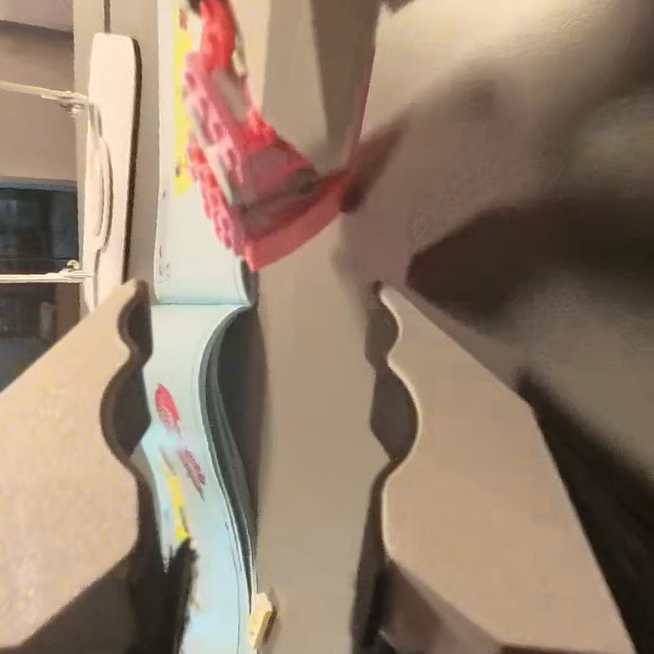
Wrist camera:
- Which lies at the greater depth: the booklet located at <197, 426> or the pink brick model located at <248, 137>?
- The booklet
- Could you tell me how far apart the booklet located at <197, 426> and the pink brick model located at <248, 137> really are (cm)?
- 13.3 cm
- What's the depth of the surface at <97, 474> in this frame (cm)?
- 7.9 cm
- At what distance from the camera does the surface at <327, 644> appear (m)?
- 0.190 m
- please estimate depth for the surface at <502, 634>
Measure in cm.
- 6.5 cm
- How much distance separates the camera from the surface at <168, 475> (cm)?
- 31.2 cm
